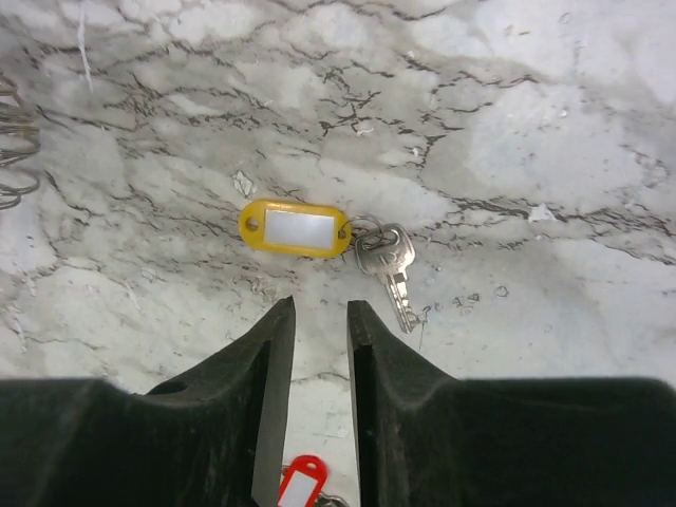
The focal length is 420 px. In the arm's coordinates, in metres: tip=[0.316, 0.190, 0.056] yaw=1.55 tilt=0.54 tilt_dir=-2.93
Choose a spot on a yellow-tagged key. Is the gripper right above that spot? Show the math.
Yellow-tagged key: at (294, 229)
Where the gripper would land: (335, 265)
Error right in the picture ~ -0.017 m
Error up in the picture ~ 0.017 m
Picture right, in the arm's axes = (cos(yaw), sin(yaw)) = (cos(1.55), sin(1.55)) = (0.021, 1.000)
Picture up, in the arm's axes = (-sin(yaw), cos(yaw)) = (-1.000, 0.021)
Move = error right * picture right + error up * picture up = -0.017 * (0.021, 1.000) + 0.017 * (-1.000, 0.021) = (-0.017, -0.017) m
New position = tip + move = (0.316, 0.190) + (-0.017, -0.017) = (0.299, 0.173) m
Distance to move = sqrt((-0.017)**2 + (-0.017)**2) = 0.024 m
Lined up (within 0.02 m)? 0.024 >= 0.02, so no
